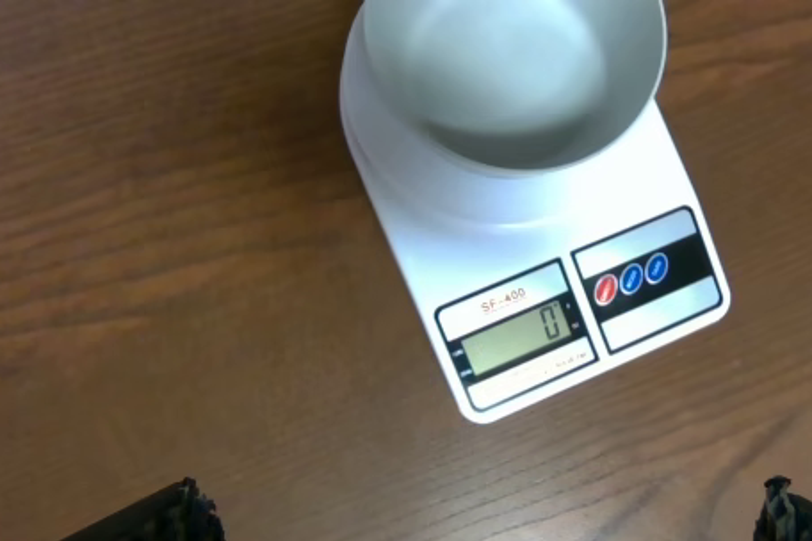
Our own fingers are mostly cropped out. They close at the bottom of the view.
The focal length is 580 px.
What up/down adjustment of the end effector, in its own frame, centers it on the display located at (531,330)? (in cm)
Go 5.7 centimetres down.
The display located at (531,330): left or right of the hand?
Right.
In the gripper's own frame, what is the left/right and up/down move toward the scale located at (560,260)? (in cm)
It's 3.4 centimetres right and 2.7 centimetres down in the gripper's frame.
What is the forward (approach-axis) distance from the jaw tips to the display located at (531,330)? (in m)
The display located at (531,330) is 0.183 metres ahead.
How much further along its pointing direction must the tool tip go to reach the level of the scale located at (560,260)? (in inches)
Around 7.8 inches to go.
